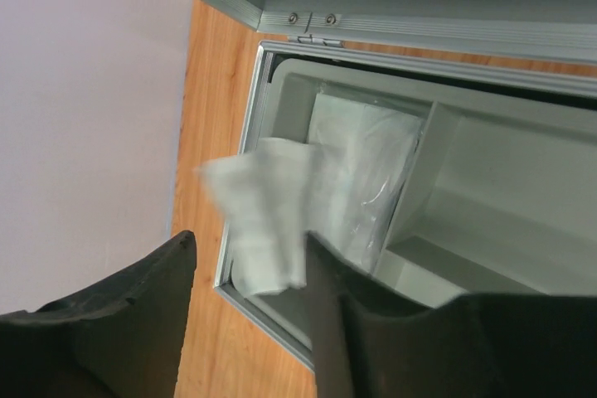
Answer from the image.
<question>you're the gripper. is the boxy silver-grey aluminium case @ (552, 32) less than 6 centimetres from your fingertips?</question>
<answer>No.</answer>
